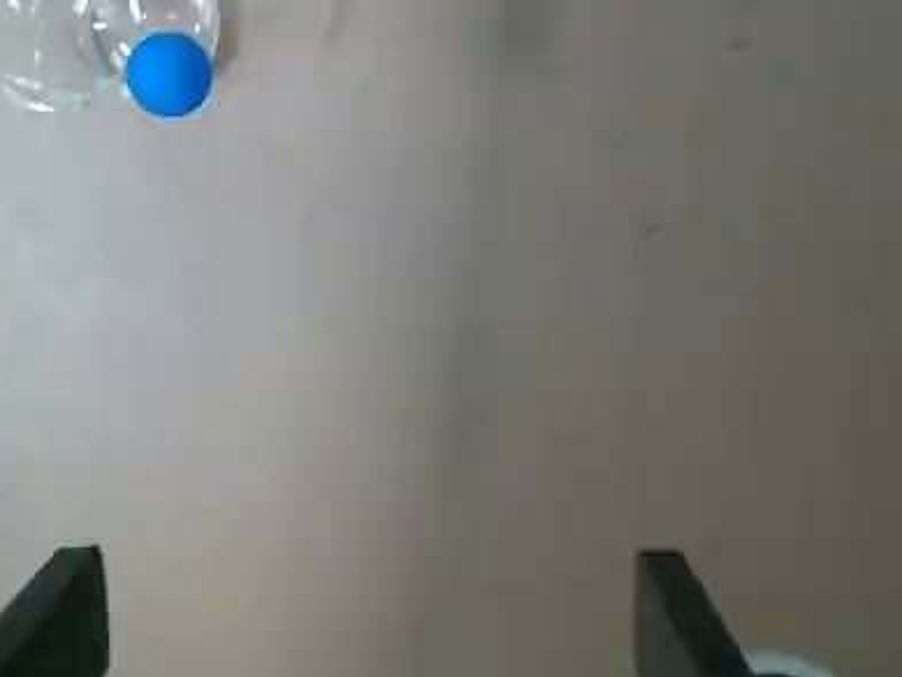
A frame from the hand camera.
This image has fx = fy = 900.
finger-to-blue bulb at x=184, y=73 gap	0.319 meters
